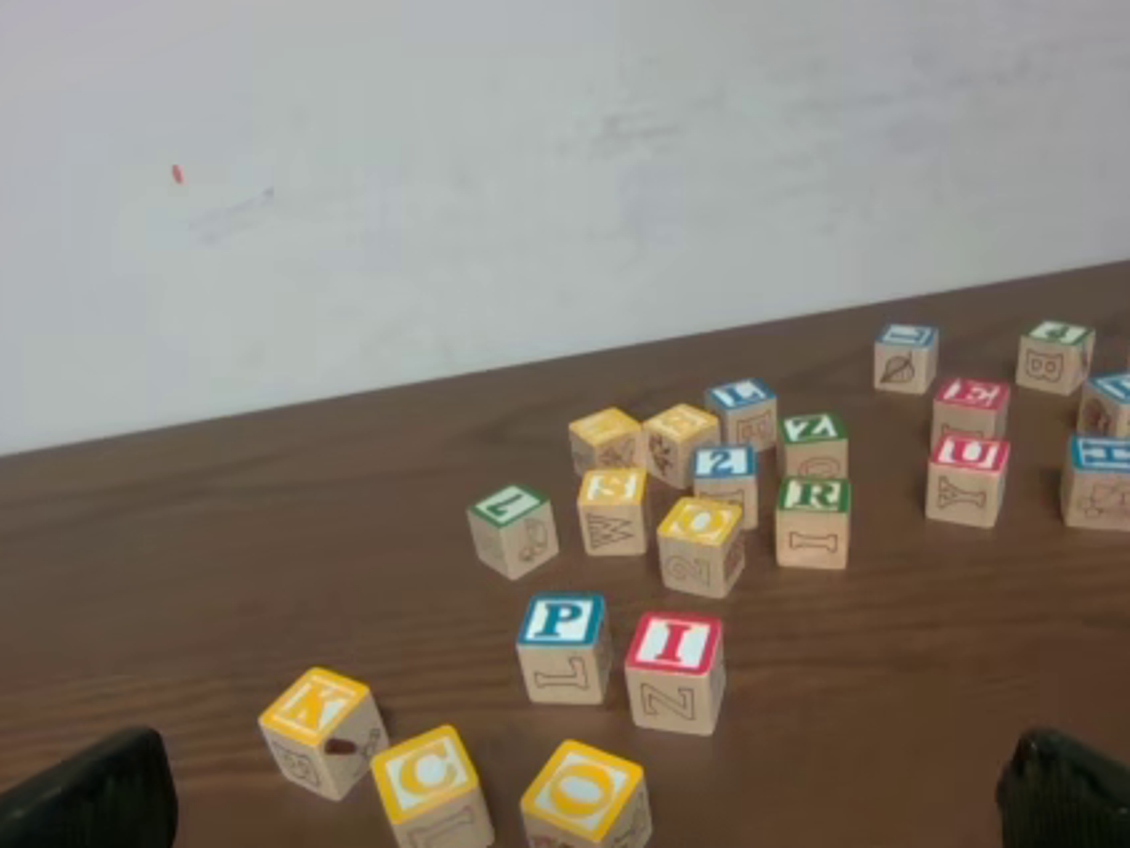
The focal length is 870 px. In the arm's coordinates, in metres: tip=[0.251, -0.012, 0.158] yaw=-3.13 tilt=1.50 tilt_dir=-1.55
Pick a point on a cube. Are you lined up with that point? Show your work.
Cube: at (586, 796)
Where the gripper would land if lowered vertically: below the image
Offset right in the image: about -0.015 m
Offset up in the image: about 0.112 m
Image right, in the arm's axes = (cos(yaw), sin(yaw)) = (cos(-3.13), sin(-3.13)) = (-1.000, -0.012)
Image up, in the arm's axes = (-sin(yaw), cos(yaw)) = (0.012, -1.000)
Move = offset right * image right + offset up * image up = -0.015 * (-1.000, -0.012) + 0.112 * (0.012, -1.000) = (0.016, -0.112) m
Goal = tip + move = (0.251, -0.012) + (0.016, -0.112) = (0.267, -0.124) m
Distance to move = sqrt(0.016^2 + (-0.112)^2) = 0.113 m
Lined up (within 0.02 m)? 0.113 >= 0.02, so no
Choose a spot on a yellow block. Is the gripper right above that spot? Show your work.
Yellow block: at (421, 769)
Where the gripper would land if lowered vertically: below the image
Offset right in the image: about -0.069 m
Offset up in the image: about 0.127 m
Image right, in the arm's axes = (cos(yaw), sin(yaw)) = (cos(-3.13), sin(-3.13)) = (-1.000, -0.012)
Image up, in the arm's axes = (-sin(yaw), cos(yaw)) = (0.012, -1.000)
Move = offset right * image right + offset up * image up = -0.069 * (-1.000, -0.012) + 0.127 * (0.012, -1.000) = (0.071, -0.126) m
Goal = tip + move = (0.251, -0.012) + (0.071, -0.126) = (0.322, -0.138) m
Distance to move = sqrt(0.071^2 + (-0.126)^2) = 0.145 m
Lined up (within 0.02 m)? 0.145 >= 0.02, so no
